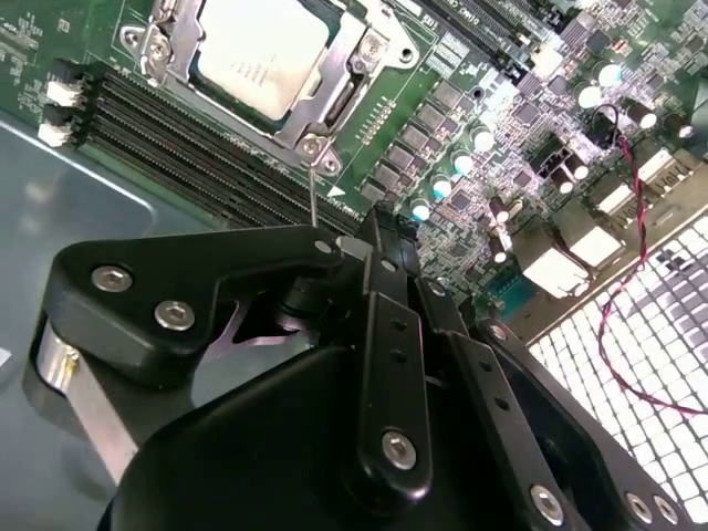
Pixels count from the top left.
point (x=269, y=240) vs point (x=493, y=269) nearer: point (x=269, y=240)
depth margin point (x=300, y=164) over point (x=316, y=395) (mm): 122
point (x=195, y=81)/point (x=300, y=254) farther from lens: point (x=195, y=81)
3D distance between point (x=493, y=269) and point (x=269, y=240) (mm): 150
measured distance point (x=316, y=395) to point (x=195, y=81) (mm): 151
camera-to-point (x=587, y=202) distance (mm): 188
